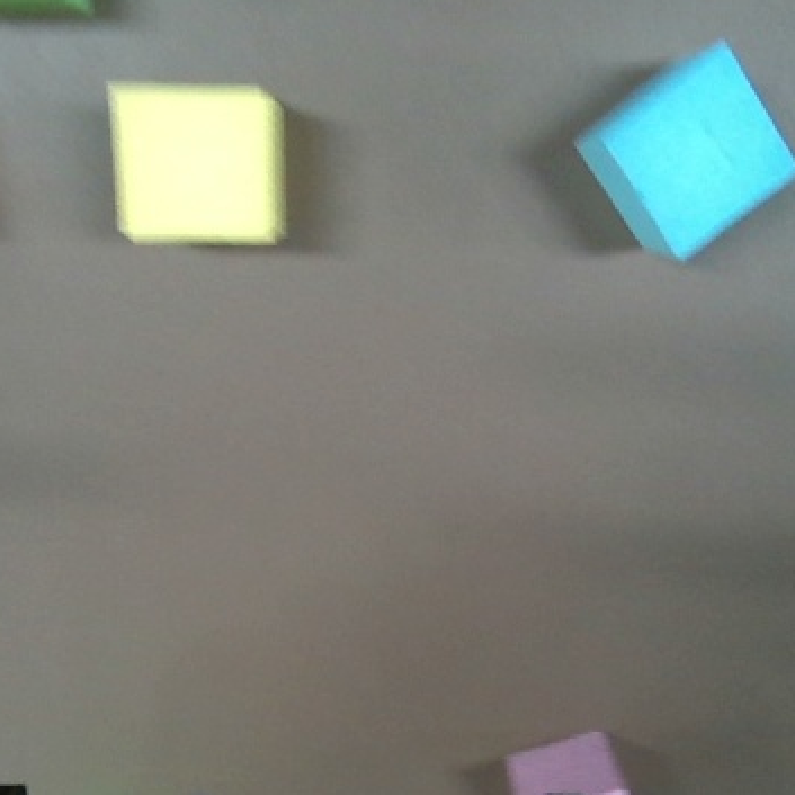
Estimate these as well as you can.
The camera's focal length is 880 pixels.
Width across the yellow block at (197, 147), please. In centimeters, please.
7.1
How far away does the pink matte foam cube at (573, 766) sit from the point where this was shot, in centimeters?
50.5
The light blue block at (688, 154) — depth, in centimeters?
35.8
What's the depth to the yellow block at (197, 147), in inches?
14.4
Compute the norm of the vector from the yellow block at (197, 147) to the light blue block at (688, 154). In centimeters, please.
20.4
